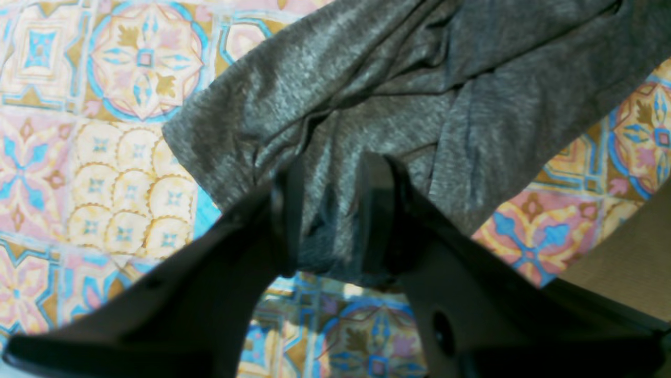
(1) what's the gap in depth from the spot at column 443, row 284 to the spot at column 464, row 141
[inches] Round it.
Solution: Approximately 4 inches.
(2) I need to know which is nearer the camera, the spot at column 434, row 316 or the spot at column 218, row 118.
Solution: The spot at column 434, row 316.
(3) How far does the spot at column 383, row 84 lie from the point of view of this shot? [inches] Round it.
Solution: Approximately 7 inches.
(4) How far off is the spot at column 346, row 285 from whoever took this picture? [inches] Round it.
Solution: Approximately 7 inches.
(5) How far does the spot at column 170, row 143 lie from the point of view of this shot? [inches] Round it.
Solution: Approximately 6 inches.
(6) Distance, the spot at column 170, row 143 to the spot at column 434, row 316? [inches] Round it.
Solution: Approximately 6 inches.
